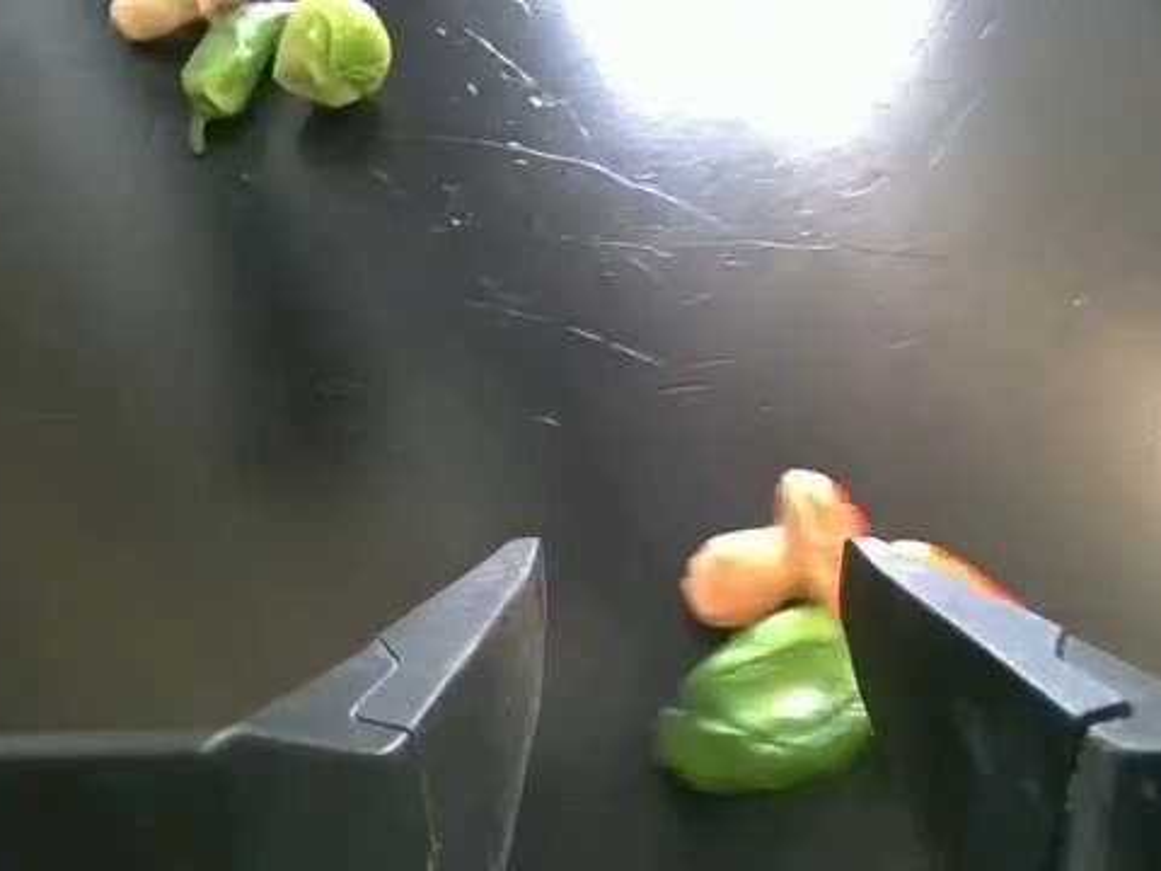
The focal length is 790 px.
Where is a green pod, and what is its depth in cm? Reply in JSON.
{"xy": [760, 727], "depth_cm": 12.3}
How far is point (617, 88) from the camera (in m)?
0.24
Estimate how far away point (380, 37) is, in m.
0.21
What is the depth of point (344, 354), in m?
0.17
